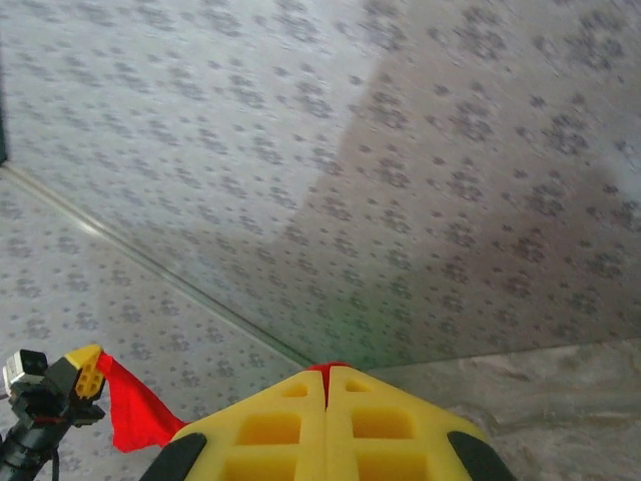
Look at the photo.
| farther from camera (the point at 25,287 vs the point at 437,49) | the point at 25,287 |
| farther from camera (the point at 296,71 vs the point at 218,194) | the point at 218,194 |
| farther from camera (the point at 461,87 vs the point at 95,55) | the point at 95,55 |
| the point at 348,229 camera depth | 60.0 cm |
